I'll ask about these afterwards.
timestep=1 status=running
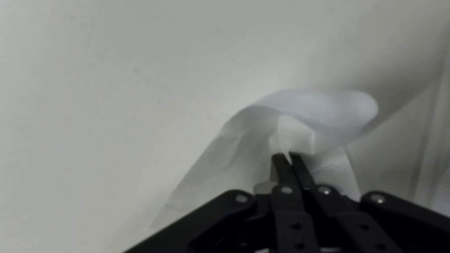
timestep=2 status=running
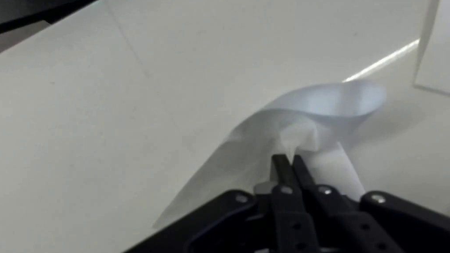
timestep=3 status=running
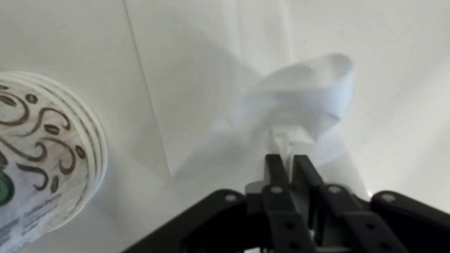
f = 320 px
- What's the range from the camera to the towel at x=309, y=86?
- Approximately 17.1 cm.
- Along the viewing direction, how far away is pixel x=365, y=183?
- Approximately 19.4 cm.
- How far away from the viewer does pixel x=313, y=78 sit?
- Approximately 17.4 cm.
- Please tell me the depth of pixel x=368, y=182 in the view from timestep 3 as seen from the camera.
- Approximately 19.4 cm.
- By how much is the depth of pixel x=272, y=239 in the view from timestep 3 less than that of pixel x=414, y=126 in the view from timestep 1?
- 8.4 cm.
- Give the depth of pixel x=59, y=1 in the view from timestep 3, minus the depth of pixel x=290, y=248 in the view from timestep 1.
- 8.4 cm.
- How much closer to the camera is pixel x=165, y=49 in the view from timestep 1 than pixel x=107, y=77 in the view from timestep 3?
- 2.4 cm.
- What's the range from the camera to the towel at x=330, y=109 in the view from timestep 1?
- Approximately 16.5 cm.
